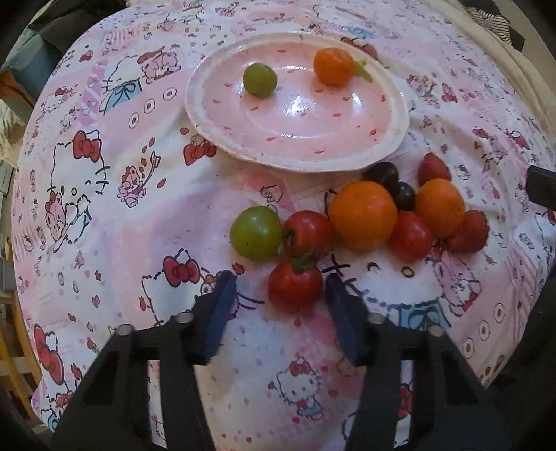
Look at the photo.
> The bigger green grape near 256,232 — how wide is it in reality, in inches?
1.1
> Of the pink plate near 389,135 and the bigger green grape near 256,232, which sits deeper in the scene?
pink plate
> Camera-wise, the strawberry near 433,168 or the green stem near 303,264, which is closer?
green stem
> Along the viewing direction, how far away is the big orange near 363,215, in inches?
4.5
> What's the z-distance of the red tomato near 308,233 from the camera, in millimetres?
117
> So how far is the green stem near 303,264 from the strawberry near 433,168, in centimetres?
13.0
